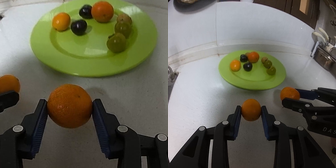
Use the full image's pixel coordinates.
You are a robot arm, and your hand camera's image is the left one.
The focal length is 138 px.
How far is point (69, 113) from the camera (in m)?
0.102
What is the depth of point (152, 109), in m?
0.134
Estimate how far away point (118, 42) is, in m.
0.178
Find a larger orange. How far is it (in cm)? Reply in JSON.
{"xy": [70, 105], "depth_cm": 10.4}
